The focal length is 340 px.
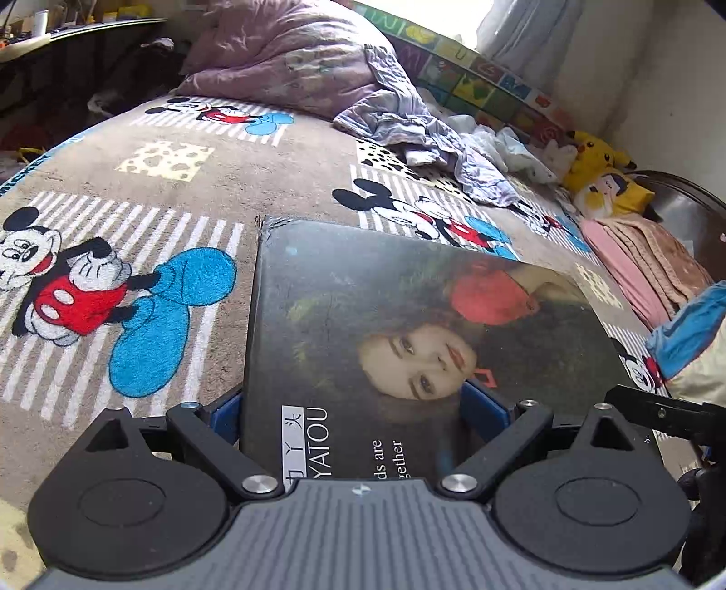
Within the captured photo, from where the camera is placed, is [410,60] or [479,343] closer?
[479,343]

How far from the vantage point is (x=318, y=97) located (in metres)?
0.804

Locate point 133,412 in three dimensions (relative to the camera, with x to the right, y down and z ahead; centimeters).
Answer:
(-16.6, 8.0, 20.0)

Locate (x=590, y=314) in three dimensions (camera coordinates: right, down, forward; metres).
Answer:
(0.168, 0.009, 0.207)

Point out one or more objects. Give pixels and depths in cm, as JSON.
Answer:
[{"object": "flat dark box lid", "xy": [386, 317], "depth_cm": 15.7}, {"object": "Mickey Mouse blanket", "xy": [135, 282], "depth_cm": 27.6}, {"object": "purple duvet", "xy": [290, 68], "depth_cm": 74.8}]

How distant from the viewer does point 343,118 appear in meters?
0.805

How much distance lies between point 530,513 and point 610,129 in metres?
2.195

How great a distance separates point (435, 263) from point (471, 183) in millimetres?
720

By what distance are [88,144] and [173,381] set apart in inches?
20.56

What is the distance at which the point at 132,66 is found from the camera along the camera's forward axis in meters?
0.948

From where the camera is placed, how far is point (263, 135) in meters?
0.623

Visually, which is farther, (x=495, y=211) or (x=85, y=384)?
(x=495, y=211)

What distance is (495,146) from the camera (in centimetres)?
113.1

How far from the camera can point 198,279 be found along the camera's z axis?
12.25 inches

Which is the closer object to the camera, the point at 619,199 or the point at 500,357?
the point at 500,357

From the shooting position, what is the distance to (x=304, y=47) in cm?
75.5

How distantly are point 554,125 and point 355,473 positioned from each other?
6.206 ft

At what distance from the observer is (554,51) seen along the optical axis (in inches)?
42.09
